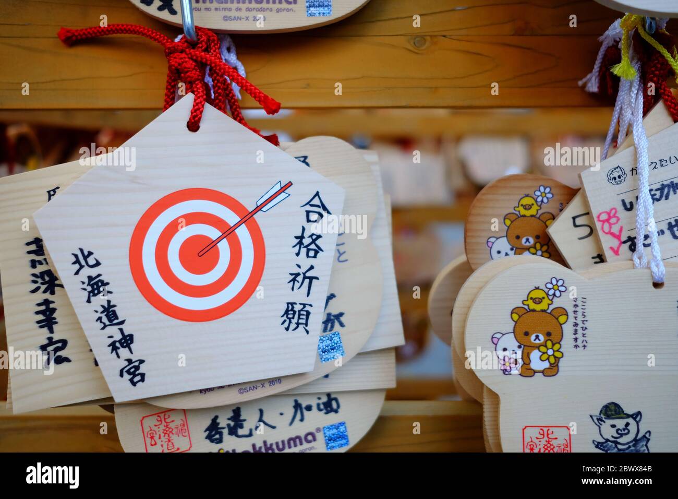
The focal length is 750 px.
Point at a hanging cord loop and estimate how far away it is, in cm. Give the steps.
Location: (640, 140)
Edge pixels: (630, 14), (656, 283)
Span in pixels = √((656 − 630)² + (283 − 14)²) = 270 px
Physical span ≈ 8.5 cm
Depth = focal length × physical span / span in pixels = 750 × 8.5 / 270 = 23.6 cm
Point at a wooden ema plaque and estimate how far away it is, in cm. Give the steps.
Location: (183, 282)
Edge pixels: (72, 300), (343, 198)
Span in pixels = √((343 − 72)² + (300 − 198)²) = 290 px
Physical span ≈ 8.5 cm
Depth = focal length × physical span / span in pixels = 750 × 8.5 / 290 = 22.0 cm
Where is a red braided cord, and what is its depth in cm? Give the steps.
Location: (190, 71)
Edge pixels: (62, 28), (276, 112)
Span in pixels = √((276 − 62)² + (112 − 28)²) = 230 px
Physical span ≈ 7.0 cm
Depth = focal length × physical span / span in pixels = 750 × 7.0 / 230 = 22.8 cm
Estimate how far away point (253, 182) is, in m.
0.23
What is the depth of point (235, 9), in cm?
23.5
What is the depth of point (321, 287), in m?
0.23
